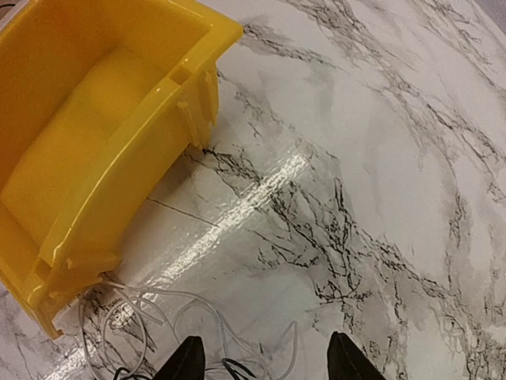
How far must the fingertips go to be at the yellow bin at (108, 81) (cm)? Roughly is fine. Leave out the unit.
19
